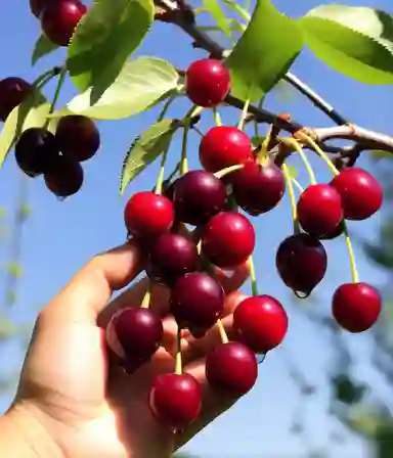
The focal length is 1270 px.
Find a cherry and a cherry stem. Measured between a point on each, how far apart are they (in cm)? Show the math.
Cherry: pixel (134, 335), depth ≈ 51.9 cm
Cherry stem: pixel (291, 198), depth ≈ 54.1 cm
Offset in the image plane ≈ 8.6 cm
Depth offset = 54.1 - 51.9 = 2.2 cm
Total distance = √(offset in the image plane² + depth offset²) = √(8.6² + 2.2²) = 8.9 cm
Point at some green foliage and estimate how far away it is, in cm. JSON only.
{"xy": [128, 91], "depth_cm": 51.8}
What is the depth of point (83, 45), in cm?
49.5
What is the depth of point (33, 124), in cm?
56.6
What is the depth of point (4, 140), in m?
0.547
